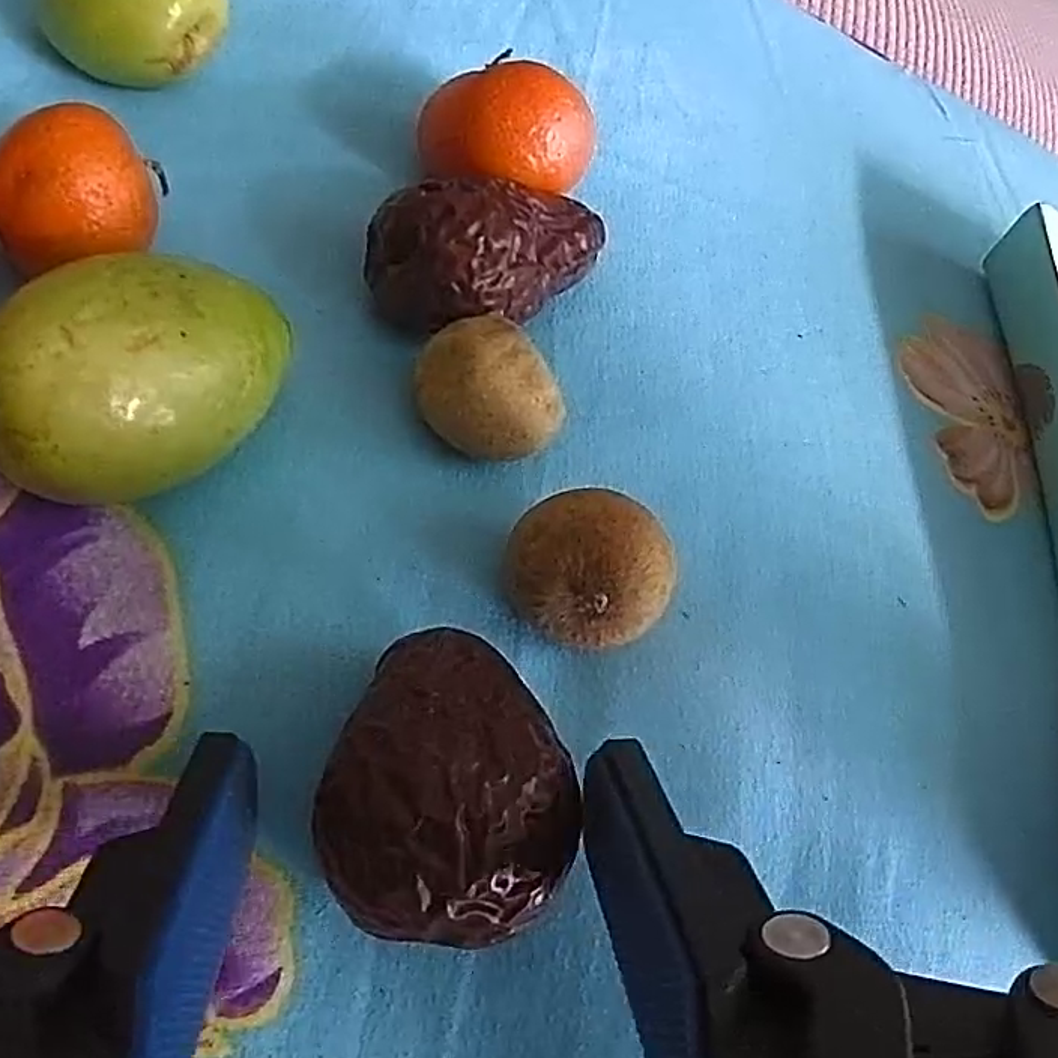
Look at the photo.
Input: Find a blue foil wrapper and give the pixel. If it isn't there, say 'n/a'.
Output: n/a
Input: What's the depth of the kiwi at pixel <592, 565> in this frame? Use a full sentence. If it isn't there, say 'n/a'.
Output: The distance from the camera to the kiwi at pixel <592, 565> comes out to 136mm.
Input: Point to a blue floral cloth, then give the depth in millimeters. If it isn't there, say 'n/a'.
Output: <773, 299>, 210mm
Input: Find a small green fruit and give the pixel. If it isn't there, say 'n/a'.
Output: <129, 2>
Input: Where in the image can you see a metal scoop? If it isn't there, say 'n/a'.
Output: n/a
